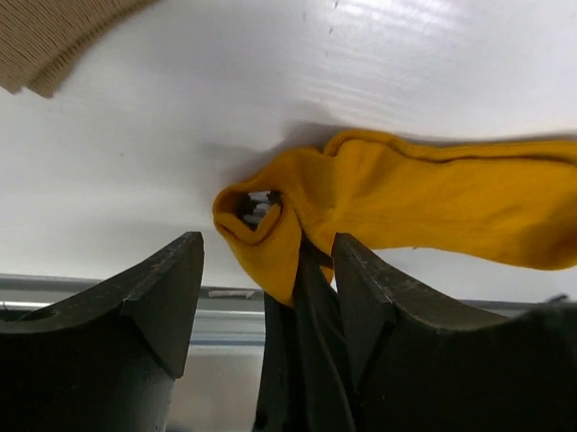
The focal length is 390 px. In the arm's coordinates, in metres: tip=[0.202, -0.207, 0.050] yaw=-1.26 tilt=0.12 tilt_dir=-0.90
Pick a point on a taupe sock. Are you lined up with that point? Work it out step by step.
Taupe sock: at (33, 6)
Spot straight below the gripper: (260, 175)
Offset right in the image ≈ -0.058 m
Offset up in the image ≈ 0.078 m
Image right, in the arm's axes = (cos(yaw), sin(yaw)) = (cos(-1.26), sin(-1.26)) = (0.306, -0.952)
Image up, in the arm's axes = (-sin(yaw), cos(yaw)) = (0.952, 0.306)
Move = offset right × image right + offset up × image up = -0.058 × (0.306, -0.952) + 0.078 × (0.952, 0.306) = (0.057, 0.079) m
New position = tip + move = (0.202, -0.207) + (0.057, 0.079) = (0.259, -0.128) m
Length of the move = √(0.057² + 0.079²) = 0.097 m
Lined up (within 0.02 m)? 0.097 ≥ 0.02, so no
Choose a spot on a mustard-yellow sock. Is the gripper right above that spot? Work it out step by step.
Mustard-yellow sock: at (515, 203)
Spot straight below the gripper: (260, 175)
Offset right in the image ≈ 0.136 m
Offset up in the image ≈ -0.038 m
Image right, in the arm's axes = (cos(yaw), sin(yaw)) = (cos(-1.26), sin(-1.26)) = (0.306, -0.952)
Image up, in the arm's axes = (-sin(yaw), cos(yaw)) = (0.952, 0.306)
Move = offset right × image right + offset up × image up = 0.136 × (0.306, -0.952) + (-0.038) × (0.952, 0.306) = (0.005, -0.141) m
New position = tip + move = (0.202, -0.207) + (0.005, -0.141) = (0.207, -0.348) m
Length of the move = √(0.005² + (-0.141)²) = 0.141 m
Lined up (within 0.02 m)? 0.141 ≥ 0.02, so no
